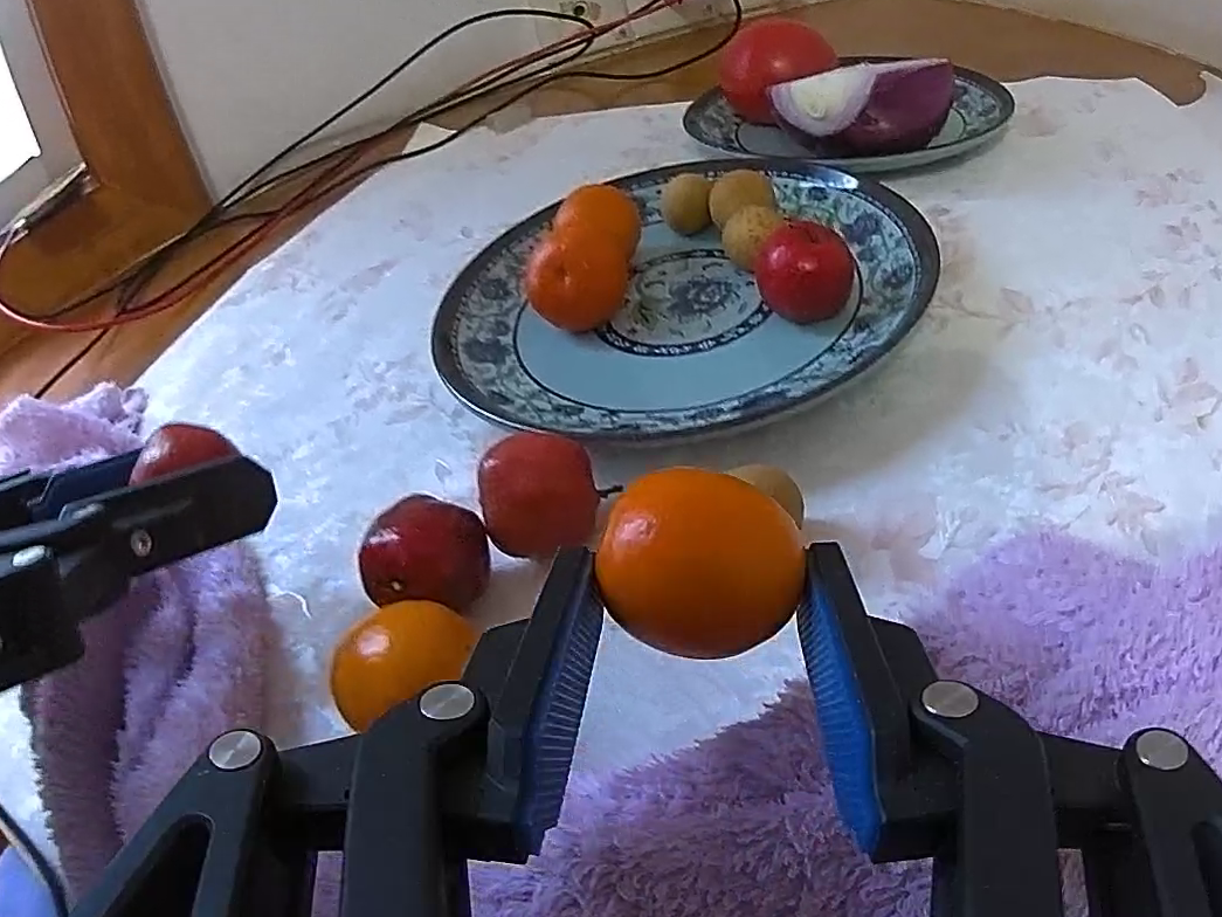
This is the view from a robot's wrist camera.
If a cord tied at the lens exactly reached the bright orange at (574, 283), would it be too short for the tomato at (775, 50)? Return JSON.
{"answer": "yes"}
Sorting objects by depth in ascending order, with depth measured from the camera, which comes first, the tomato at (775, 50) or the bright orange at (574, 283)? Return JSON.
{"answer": "the bright orange"}
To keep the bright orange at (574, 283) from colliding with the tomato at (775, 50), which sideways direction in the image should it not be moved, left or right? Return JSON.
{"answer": "right"}
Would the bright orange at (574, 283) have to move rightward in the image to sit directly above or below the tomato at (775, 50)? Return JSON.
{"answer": "yes"}
